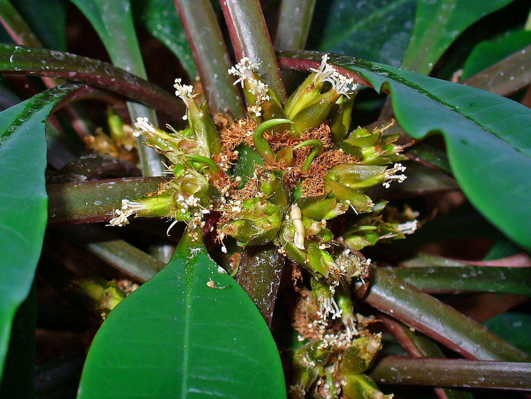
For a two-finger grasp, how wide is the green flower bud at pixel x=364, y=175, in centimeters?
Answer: ~0.7 centimeters.
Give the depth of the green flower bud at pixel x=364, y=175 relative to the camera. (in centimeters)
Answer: ~17.7 centimeters.
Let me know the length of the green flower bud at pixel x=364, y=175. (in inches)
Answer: ~0.9 inches.
